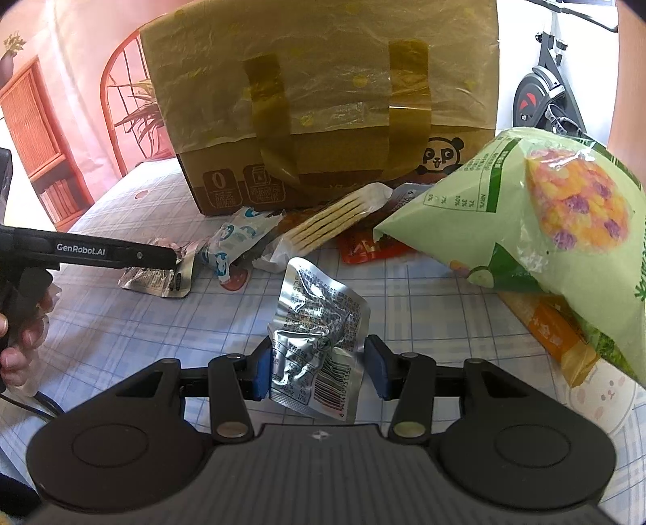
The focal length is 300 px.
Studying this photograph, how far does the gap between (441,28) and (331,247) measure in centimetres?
19.1

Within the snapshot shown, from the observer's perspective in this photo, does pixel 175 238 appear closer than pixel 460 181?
No

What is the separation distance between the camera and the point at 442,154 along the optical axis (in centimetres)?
22.1

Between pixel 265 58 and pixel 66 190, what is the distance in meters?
0.71

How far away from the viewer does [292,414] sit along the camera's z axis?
0.13 m

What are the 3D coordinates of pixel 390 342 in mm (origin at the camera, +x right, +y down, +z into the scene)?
(41, 43, 166)

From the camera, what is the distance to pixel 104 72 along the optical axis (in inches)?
16.20

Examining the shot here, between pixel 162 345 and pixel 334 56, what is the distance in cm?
23.9

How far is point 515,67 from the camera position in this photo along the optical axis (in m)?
1.03

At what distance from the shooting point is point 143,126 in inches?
20.57

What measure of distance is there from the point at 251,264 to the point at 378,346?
146 millimetres

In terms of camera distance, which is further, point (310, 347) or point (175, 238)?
point (175, 238)

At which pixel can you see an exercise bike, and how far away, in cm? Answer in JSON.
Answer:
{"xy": [545, 93], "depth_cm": 81.2}

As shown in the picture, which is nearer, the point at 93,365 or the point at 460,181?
the point at 460,181

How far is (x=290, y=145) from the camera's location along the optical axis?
0.23 m

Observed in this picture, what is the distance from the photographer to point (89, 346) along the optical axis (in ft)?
0.63

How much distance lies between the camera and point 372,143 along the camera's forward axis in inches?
8.57

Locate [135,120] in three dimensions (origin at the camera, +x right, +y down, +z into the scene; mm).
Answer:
(-397, -318, 508)
